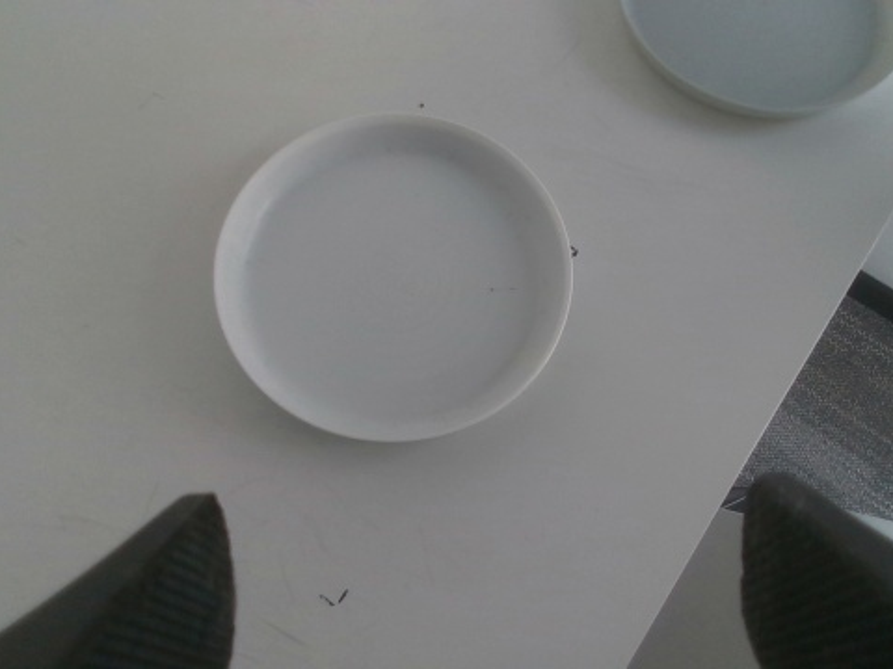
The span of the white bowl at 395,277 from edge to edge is 0.177 meters.
